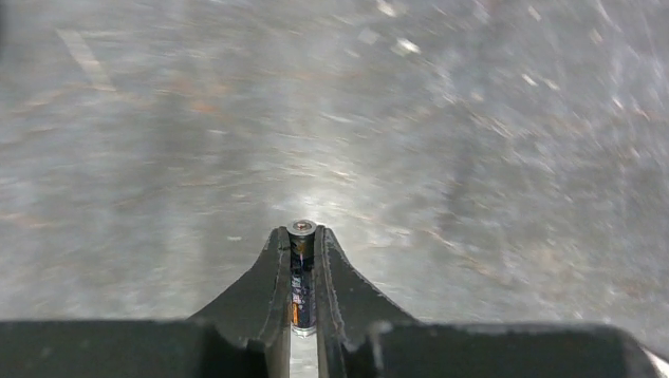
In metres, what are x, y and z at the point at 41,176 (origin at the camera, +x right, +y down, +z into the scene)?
(-0.229, -0.010, 0.343)

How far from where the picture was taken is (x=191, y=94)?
298 millimetres

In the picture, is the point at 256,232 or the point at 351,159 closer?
the point at 351,159

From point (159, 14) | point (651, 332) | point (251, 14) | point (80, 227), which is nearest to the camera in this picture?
point (651, 332)

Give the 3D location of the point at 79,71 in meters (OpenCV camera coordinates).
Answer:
(-0.190, -0.088, 0.327)

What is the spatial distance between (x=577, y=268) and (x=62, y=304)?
13.81 inches

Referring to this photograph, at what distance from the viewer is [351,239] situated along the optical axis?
10.54 inches

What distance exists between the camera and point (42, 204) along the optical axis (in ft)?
1.128

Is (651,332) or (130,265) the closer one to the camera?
(651,332)

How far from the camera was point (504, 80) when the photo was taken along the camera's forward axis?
9.44 inches

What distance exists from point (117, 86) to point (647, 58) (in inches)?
12.48

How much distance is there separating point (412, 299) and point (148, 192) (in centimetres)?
19.0

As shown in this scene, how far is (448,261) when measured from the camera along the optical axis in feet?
0.825

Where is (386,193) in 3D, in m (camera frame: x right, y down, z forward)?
(0.029, 0.003, 0.260)

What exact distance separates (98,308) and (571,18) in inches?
13.93

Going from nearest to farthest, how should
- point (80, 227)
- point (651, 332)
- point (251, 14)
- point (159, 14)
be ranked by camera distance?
point (651, 332) < point (251, 14) < point (159, 14) < point (80, 227)

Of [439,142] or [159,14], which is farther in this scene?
[159,14]

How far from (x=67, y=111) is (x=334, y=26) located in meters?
0.216

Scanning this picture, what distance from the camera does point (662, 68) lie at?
0.219 meters

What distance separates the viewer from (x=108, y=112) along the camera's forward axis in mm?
320

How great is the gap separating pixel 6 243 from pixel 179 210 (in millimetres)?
175

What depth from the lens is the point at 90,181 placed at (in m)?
0.328

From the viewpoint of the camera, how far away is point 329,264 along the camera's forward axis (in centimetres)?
10.8
